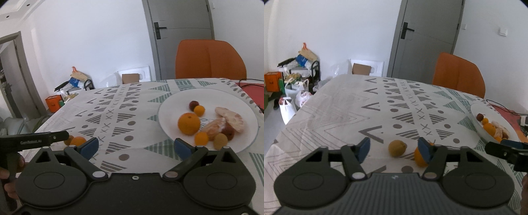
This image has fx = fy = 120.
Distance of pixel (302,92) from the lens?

1.14 m

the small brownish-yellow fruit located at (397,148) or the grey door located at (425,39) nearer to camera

the small brownish-yellow fruit

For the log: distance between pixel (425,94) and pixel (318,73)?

1.68 m

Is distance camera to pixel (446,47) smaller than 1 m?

no

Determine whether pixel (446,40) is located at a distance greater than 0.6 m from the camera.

yes

